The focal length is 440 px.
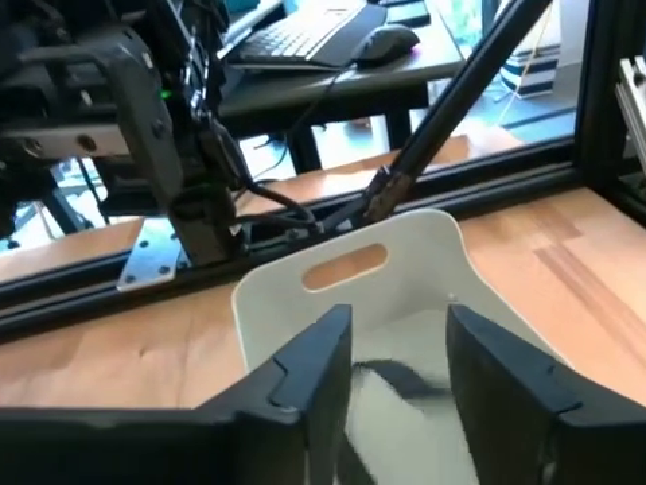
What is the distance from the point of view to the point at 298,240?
38.4 cm

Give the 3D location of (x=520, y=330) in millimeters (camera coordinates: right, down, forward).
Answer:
(101, 45, 213)

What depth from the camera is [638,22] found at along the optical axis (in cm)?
30.1

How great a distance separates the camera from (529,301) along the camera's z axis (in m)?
0.290

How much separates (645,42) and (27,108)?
1.303 ft

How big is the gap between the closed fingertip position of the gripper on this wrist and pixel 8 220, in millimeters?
141

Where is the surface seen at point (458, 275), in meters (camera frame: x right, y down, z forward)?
(0.084, 0.020, 0.265)

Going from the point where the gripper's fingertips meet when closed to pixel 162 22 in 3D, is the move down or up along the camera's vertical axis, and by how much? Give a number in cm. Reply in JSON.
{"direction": "up", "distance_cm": 15.5}

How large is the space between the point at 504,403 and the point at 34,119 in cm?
17.2

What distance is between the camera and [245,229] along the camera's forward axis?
400 mm

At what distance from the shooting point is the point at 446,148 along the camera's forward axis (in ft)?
1.618

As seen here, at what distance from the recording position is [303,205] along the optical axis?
43.4 centimetres

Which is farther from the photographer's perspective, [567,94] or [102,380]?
[567,94]

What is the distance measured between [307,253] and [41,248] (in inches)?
15.24

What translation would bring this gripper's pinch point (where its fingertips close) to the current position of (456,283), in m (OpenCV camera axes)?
(0.064, 0.006, 0.161)

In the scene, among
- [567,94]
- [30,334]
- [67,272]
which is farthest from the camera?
[567,94]

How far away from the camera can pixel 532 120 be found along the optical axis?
2.134m

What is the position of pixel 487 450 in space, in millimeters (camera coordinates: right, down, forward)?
(30, 38, 77)

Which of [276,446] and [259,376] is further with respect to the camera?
[259,376]

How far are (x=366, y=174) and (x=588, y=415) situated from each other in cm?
44.2

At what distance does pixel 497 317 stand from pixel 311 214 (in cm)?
20.7

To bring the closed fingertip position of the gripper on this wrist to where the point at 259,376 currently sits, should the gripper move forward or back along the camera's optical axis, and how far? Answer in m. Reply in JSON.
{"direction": "back", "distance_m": 0.040}

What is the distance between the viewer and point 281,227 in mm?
401

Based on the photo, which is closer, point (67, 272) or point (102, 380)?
point (102, 380)

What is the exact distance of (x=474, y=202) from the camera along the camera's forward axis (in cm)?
37.8

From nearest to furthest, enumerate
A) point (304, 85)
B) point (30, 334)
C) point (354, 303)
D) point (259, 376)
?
point (259, 376)
point (354, 303)
point (30, 334)
point (304, 85)

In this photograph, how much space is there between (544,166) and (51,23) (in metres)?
0.392
